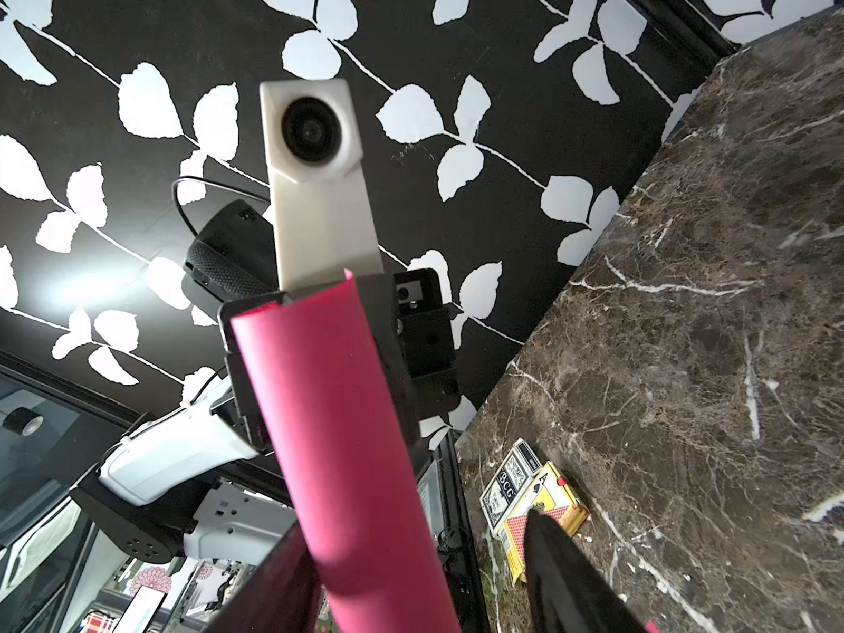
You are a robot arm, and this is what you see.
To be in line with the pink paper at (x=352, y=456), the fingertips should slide 14 mm left.
